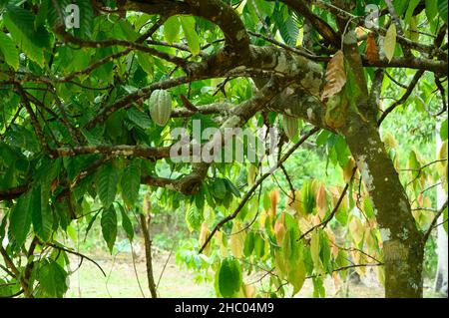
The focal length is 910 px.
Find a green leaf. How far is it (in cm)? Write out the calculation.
Pixel: (22, 217)
Edge pixels: (17, 244), (27, 191)
Apparent size = √((27 - 17)² + (244 - 191)²) = 54 px
Physical size ≈ 22.5 cm
Depth = focal length × physical size / apparent size = 910 × 22.5 / 54 = 379.2 cm
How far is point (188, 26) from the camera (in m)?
4.038
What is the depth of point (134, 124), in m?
4.289
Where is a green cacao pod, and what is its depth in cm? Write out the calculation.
Pixel: (160, 107)
Edge pixels: (160, 90), (161, 125)
Apparent size = √((161 - 160)² + (125 - 90)²) = 35 px
Physical size ≈ 15.4 cm
Depth = focal length × physical size / apparent size = 910 × 15.4 / 35 = 400.4 cm
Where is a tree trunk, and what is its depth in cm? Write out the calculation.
Pixel: (389, 210)
Edge pixels: (355, 115), (415, 296)
Apparent size = √((415 - 355)² + (296 - 115)²) = 191 px
Physical size ≈ 77.0 cm
Depth = focal length × physical size / apparent size = 910 × 77.0 / 191 = 366.9 cm
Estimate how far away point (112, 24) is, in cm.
392.1
